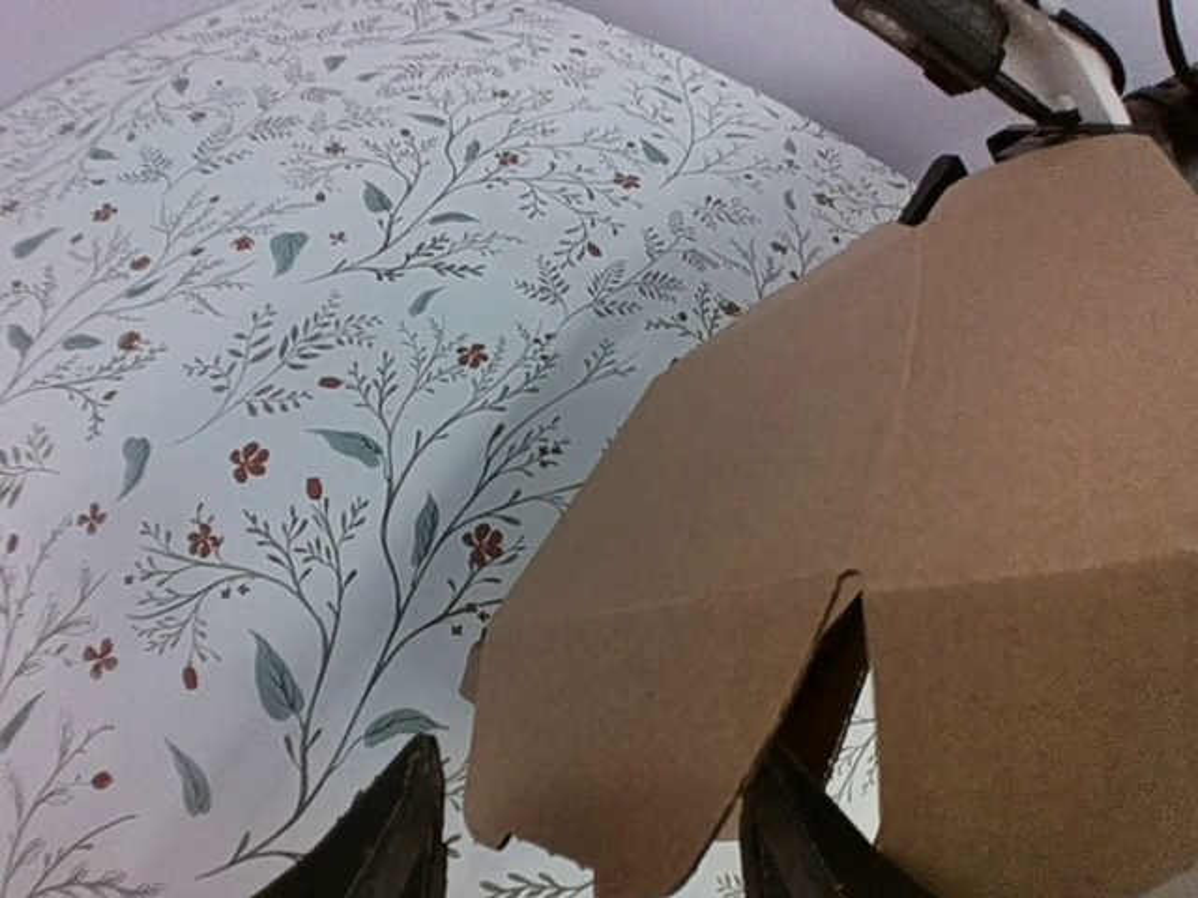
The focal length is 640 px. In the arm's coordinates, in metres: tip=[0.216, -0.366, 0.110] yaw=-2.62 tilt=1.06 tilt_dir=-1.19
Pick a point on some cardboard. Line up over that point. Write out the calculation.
Cardboard: at (933, 449)
Where the gripper would land: (595, 769)
Gap right in the picture: about 0.031 m
Gap up in the picture: about 0.033 m
Picture right, in the arm's axes = (cos(yaw), sin(yaw)) = (cos(-2.62), sin(-2.62)) = (-0.867, -0.498)
Picture up, in the arm's axes = (-sin(yaw), cos(yaw)) = (0.498, -0.867)
Move = gap right * picture right + gap up * picture up = 0.031 * (-0.867, -0.498) + 0.033 * (0.498, -0.867) = (-0.010, -0.044) m
New position = tip + move = (0.216, -0.366) + (-0.010, -0.044) = (0.206, -0.410) m
Length of the move = sqrt((-0.010)^2 + (-0.044)^2) = 0.045 m
Lined up before moving (within 0.02 m)? 0.045 >= 0.02, so no
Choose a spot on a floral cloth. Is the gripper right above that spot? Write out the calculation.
Floral cloth: at (356, 266)
Where the gripper would land: (595, 769)
Gap right in the picture: about -0.093 m
Gap up in the picture: about 0.222 m
Picture right, in the arm's axes = (cos(yaw), sin(yaw)) = (cos(-2.62), sin(-2.62)) = (-0.867, -0.498)
Picture up, in the arm's axes = (-sin(yaw), cos(yaw)) = (0.498, -0.867)
Move = gap right * picture right + gap up * picture up = -0.093 * (-0.867, -0.498) + 0.222 * (0.498, -0.867) = (0.191, -0.146) m
New position = tip + move = (0.216, -0.366) + (0.191, -0.146) = (0.407, -0.512) m
Length of the move = sqrt(0.191^2 + (-0.146)^2) = 0.240 m
Lined up (within 0.02 m)? 0.240 >= 0.02, so no
